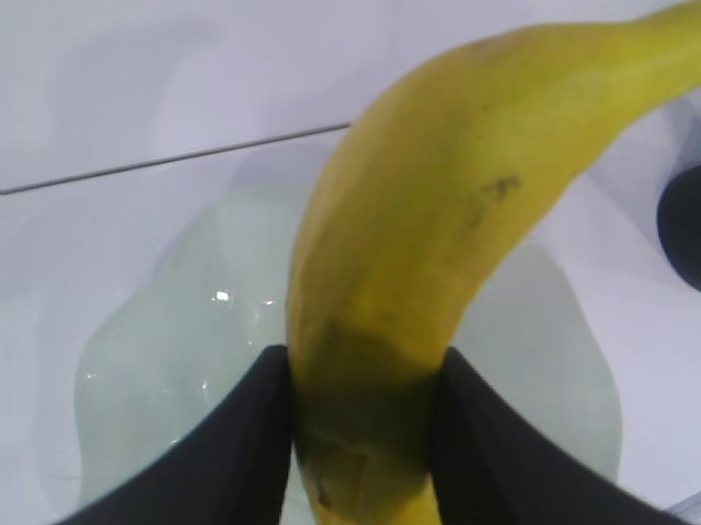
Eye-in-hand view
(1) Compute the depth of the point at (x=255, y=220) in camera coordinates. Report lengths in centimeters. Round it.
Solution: 26 cm.
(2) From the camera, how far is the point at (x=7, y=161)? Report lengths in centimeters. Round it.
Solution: 25 cm.
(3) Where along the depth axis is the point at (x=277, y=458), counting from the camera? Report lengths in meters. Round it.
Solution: 0.10 m.
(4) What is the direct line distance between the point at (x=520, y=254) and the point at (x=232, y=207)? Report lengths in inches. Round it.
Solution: 6 in.
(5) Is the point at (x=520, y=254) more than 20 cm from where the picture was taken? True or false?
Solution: True.
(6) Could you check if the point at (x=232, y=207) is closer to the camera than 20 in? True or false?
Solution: True.
